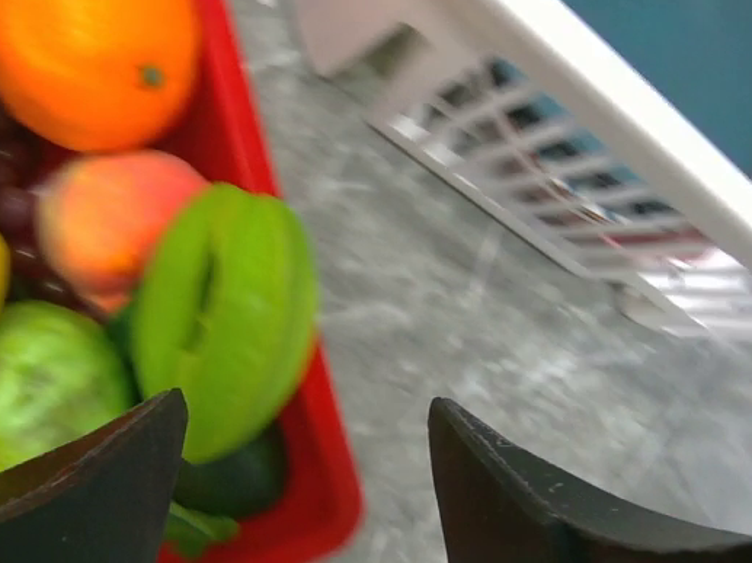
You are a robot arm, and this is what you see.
- In the direction the gripper is pointing, how far off is the red plastic tray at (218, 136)? Report lengths in centimetres. No need to be exact. Number only.
= 12
- Compute the distance from the fingertips to the round toy orange at (92, 66). Report lengths in centimetres. No need to be exact. Number only.
= 13
- Operator question: is the red plastic tray to the gripper's left in this view?
= yes
